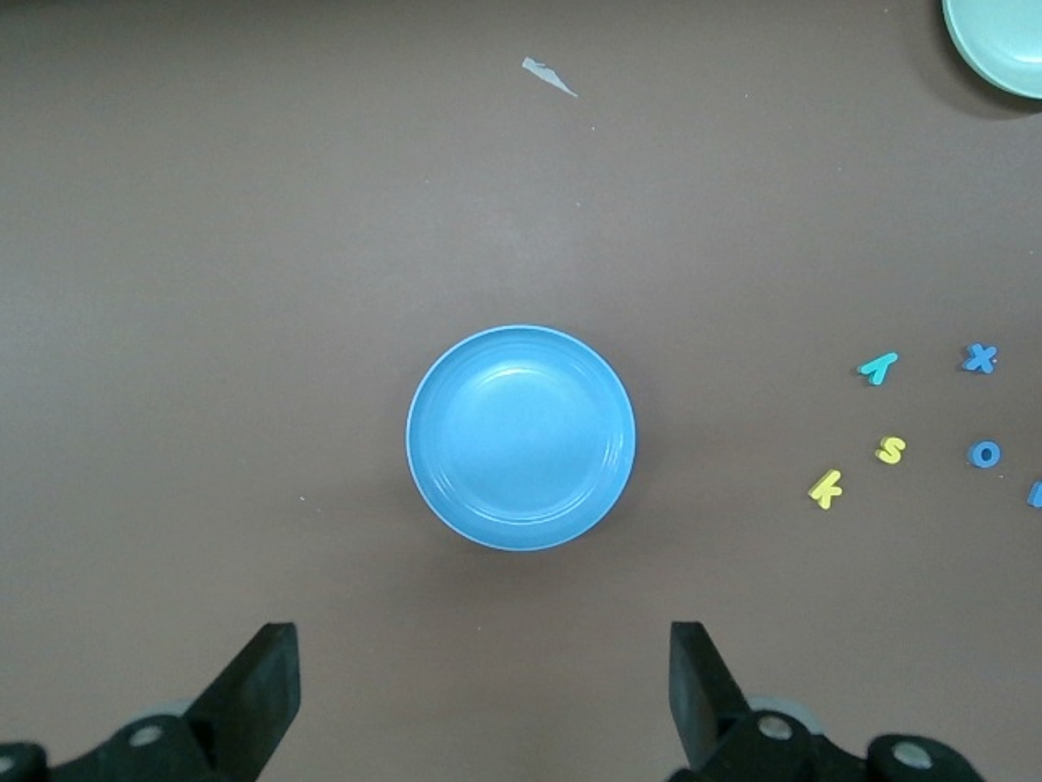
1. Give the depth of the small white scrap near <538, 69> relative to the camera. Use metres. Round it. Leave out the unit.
0.54
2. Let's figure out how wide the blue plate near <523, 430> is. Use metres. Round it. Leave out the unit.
0.20
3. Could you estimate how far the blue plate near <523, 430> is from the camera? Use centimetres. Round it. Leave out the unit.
56
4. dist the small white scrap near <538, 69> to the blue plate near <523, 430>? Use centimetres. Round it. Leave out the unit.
31
